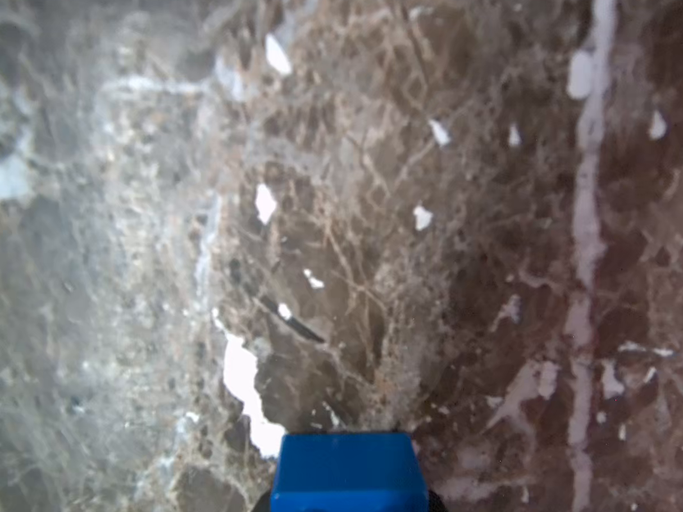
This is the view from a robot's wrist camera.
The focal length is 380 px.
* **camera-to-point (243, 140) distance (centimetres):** 7.8
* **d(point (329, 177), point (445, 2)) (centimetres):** 3.8
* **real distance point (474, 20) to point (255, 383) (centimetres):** 8.5
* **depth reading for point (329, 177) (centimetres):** 8.1
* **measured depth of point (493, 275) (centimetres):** 8.6
